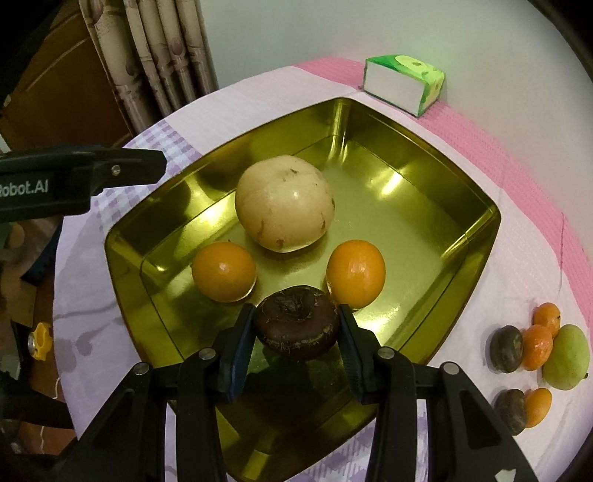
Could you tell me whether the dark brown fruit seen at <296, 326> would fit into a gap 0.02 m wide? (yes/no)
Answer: no
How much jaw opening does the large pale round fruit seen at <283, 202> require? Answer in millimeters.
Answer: 59 mm
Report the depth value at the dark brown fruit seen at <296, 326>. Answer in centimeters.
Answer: 9.5 cm
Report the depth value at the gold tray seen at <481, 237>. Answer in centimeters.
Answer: 13.2 cm
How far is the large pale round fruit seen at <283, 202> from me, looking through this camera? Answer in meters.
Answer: 0.122 m
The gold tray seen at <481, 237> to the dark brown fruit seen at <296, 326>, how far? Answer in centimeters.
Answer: 15.4 cm
